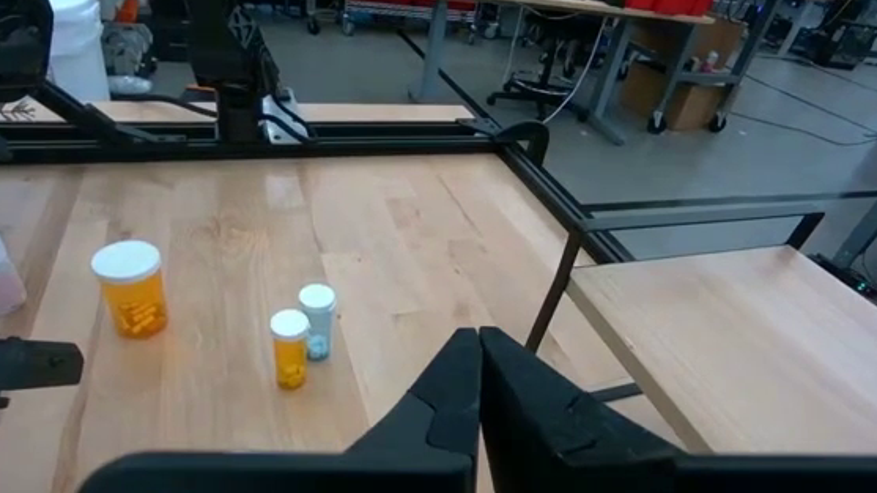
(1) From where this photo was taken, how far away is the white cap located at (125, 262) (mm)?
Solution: 371 mm
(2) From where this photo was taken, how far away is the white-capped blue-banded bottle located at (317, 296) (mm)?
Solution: 377 mm
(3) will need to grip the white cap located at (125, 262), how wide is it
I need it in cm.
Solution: 4.6 cm
